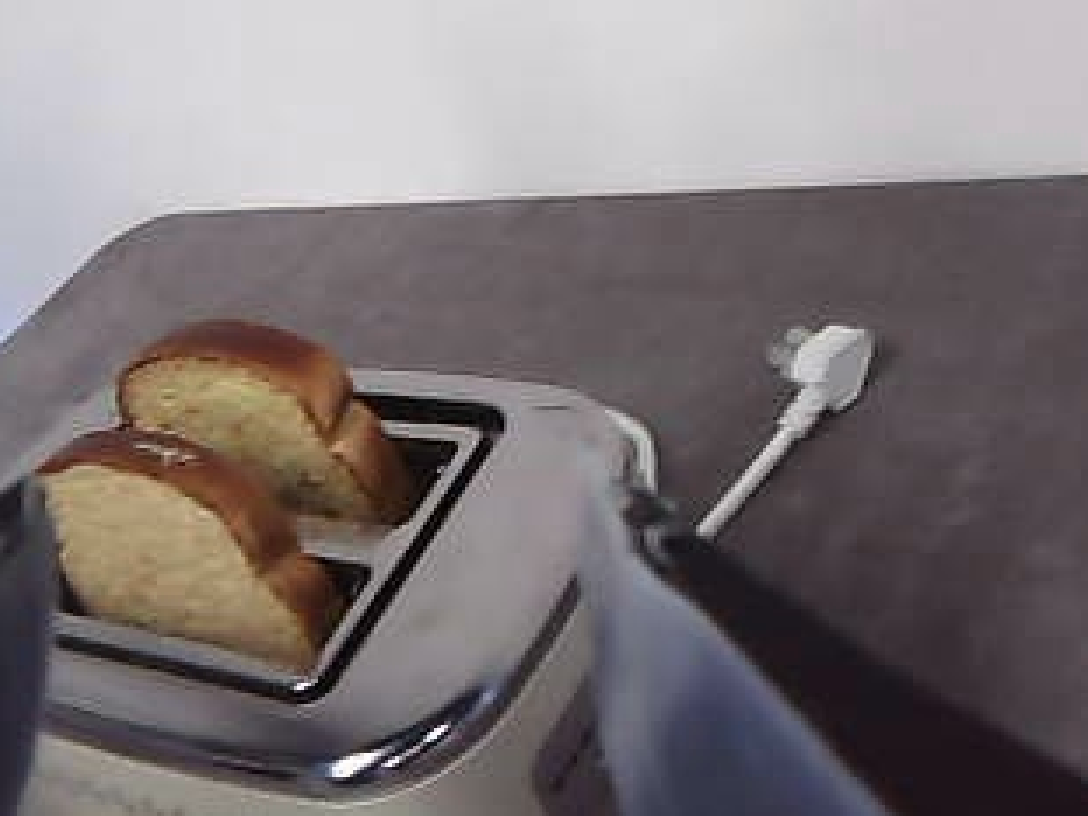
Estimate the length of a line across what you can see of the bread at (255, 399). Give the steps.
Actual span ≈ 9.9 cm
Opposite edges: (152, 347), (411, 480)
Span in pixels = √((411 - 152)² + (480 - 347)²) = 291 px
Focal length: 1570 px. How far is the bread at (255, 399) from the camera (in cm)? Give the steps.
Depth = focal length · actual span / span in pixels = 1570 · 9.9 / 291 = 53.4 cm
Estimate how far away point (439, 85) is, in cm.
97.4
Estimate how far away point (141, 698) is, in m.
0.45
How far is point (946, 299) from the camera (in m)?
0.74
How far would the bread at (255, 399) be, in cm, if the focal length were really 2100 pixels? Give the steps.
Depth = focal length · actual span / span in pixels = 2100 · 9.9 / 291 = 71.4 cm
